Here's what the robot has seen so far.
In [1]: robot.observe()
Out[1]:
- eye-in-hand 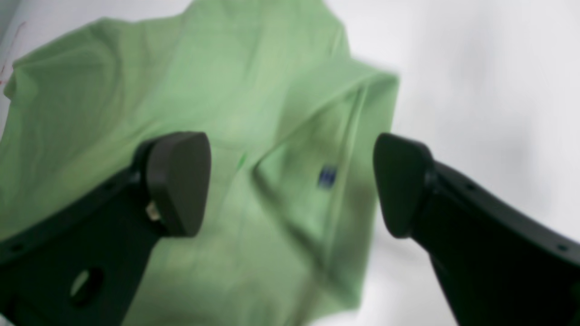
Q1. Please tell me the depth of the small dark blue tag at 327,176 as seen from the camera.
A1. roughly 8.1 inches

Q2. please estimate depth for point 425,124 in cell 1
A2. roughly 7.5 inches

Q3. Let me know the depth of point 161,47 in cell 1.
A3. roughly 12.8 inches

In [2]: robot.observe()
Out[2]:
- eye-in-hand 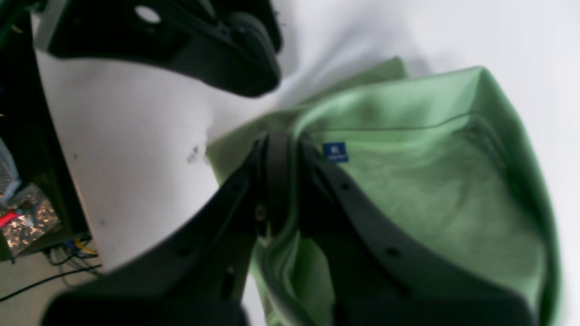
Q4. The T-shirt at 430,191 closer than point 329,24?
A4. yes

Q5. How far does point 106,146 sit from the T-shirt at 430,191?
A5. roughly 9.1 inches

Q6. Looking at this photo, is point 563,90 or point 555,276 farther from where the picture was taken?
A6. point 563,90

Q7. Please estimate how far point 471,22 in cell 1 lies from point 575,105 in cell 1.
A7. roughly 3.7 inches

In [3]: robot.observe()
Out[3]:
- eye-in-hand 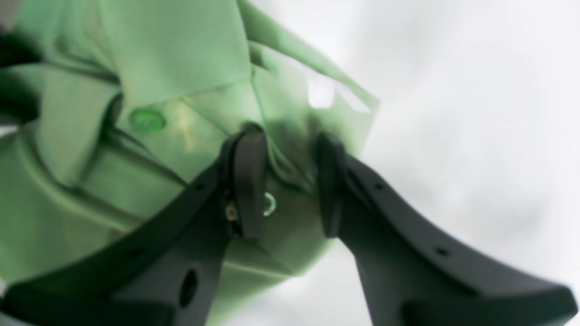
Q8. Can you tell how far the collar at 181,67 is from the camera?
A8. roughly 4.5 inches

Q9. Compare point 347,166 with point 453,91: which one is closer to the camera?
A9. point 347,166

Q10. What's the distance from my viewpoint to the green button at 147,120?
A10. roughly 4.6 inches

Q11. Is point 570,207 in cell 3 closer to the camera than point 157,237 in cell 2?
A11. yes

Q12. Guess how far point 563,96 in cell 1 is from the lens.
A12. roughly 6.4 inches

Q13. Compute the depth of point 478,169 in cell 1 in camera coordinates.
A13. roughly 6.7 inches

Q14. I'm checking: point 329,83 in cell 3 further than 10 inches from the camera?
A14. no

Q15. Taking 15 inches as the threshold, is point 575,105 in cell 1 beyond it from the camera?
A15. no

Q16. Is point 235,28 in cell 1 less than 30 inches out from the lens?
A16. yes

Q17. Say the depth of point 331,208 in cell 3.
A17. roughly 3.7 inches

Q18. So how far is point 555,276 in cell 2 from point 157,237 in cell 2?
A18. roughly 10.4 inches

